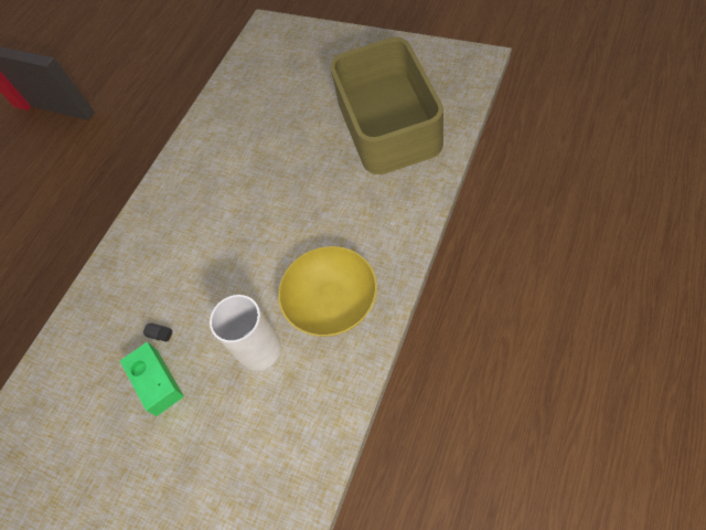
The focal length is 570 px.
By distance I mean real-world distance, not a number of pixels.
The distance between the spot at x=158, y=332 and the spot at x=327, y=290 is 29.7 cm.
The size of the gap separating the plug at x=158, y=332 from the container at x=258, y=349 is 12.3 cm.
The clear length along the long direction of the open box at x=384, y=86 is 22.6 cm.
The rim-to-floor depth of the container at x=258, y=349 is 12.4 cm.
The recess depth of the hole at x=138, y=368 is 1.4 cm.
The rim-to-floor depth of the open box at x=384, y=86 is 8.9 cm.
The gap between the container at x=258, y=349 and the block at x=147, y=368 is 10.4 cm.
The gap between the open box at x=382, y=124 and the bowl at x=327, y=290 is 19.3 cm.
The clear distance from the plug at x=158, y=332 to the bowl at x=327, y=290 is 20.0 cm.
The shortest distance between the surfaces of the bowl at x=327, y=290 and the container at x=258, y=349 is 2.6 cm.
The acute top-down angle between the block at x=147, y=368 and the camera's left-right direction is 54°.
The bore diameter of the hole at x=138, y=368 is 2.6 cm.
